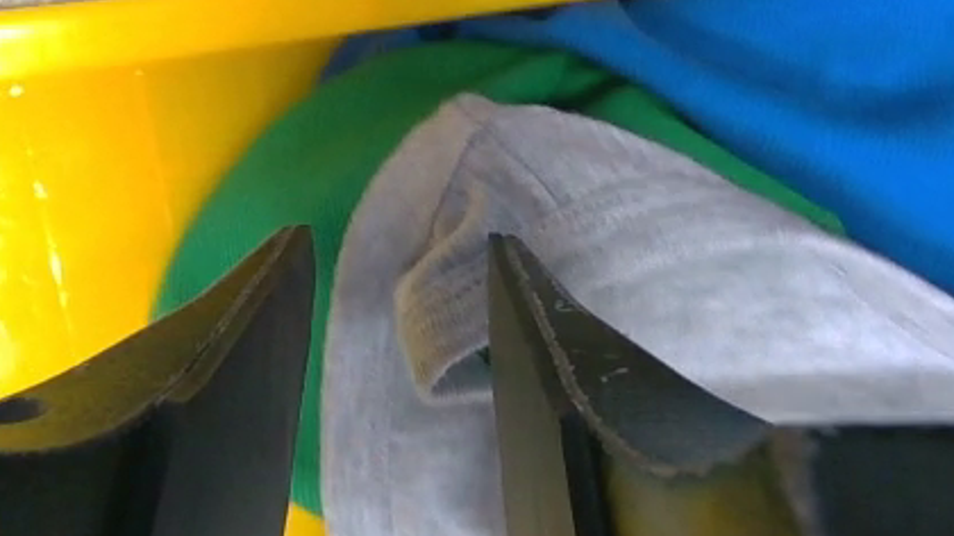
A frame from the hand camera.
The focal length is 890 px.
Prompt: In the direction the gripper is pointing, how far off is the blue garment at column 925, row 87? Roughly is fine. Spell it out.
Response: Two inches.

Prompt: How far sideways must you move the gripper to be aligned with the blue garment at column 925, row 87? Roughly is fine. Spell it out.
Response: Four inches to the right.

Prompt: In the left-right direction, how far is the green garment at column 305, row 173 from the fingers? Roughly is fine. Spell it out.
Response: One inch to the left.

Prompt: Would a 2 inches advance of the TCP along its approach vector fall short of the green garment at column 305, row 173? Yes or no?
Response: No.

